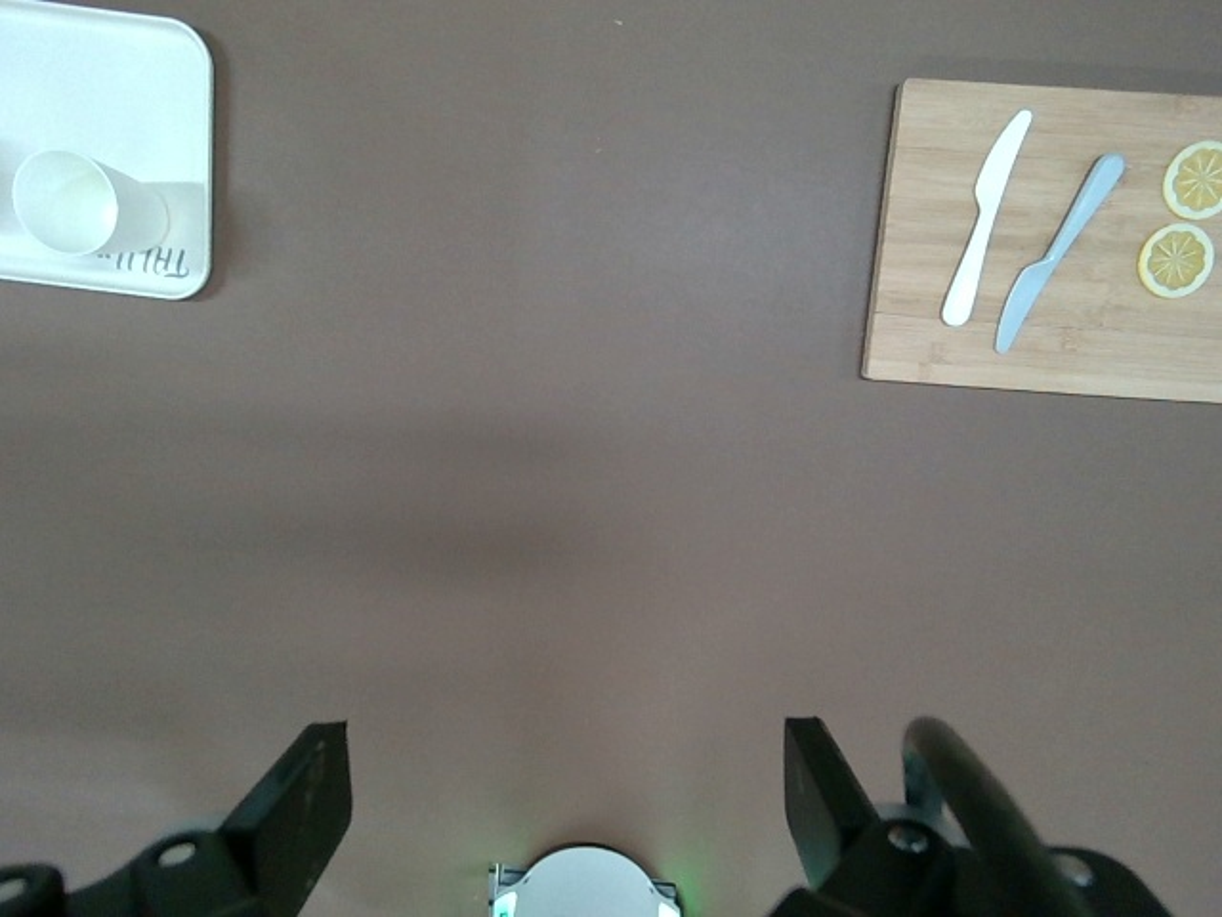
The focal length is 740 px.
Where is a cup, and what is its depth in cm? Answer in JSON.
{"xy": [79, 205], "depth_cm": 58.7}
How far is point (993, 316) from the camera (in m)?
0.613
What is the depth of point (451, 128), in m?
0.604
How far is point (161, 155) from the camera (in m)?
0.609
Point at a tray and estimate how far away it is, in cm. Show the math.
Position in the image: (1096, 335)
Edge pixels: (1041, 389), (1060, 88)
Size in the image = √((1060 − 1041)² + (389 − 88)²) = 302 px
Physical size ≈ 24.0 cm
Depth = focal length × physical size ÷ size in the image = 740 × 24.0 ÷ 302 = 58.8 cm
